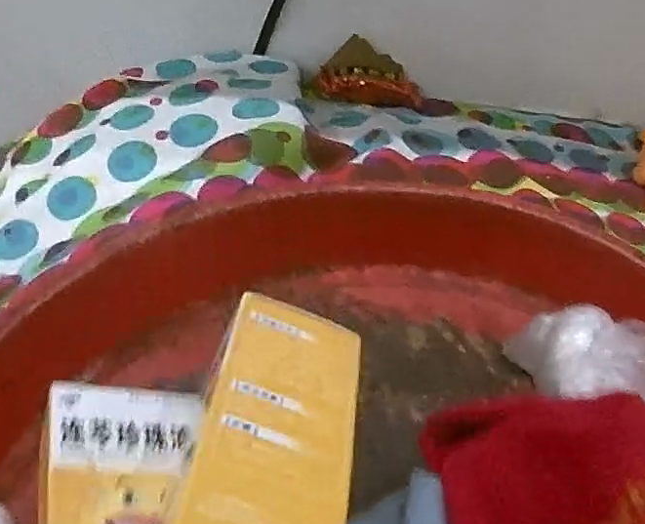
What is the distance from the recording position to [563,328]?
18.9 centimetres

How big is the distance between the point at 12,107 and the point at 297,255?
30.2 centimetres

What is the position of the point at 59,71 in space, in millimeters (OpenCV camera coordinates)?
(-179, -145, 387)

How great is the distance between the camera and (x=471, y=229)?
0.238 m

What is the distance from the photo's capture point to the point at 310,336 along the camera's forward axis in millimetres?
143

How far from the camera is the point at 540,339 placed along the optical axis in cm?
19.7

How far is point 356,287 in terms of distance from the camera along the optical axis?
0.244 meters

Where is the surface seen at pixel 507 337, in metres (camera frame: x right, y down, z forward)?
(0.074, 0.027, 0.228)

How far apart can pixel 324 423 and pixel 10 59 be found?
0.388m

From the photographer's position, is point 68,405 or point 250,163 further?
point 250,163

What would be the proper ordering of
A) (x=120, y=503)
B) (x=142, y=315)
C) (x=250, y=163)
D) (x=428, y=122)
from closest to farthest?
(x=120, y=503), (x=142, y=315), (x=250, y=163), (x=428, y=122)

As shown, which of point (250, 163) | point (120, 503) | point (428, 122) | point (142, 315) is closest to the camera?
point (120, 503)

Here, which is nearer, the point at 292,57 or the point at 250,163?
the point at 250,163

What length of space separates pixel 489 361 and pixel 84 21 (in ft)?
1.075

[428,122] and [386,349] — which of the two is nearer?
[386,349]

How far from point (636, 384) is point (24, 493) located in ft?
0.681

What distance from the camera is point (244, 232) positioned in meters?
0.231

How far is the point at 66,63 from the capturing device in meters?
0.383

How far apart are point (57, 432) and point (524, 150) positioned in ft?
0.950

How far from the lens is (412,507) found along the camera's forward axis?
130 mm

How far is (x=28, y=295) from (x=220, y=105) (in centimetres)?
15.9

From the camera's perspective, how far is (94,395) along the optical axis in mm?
153

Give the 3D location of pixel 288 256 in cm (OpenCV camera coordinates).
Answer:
(-1.4, -0.2, 24.1)
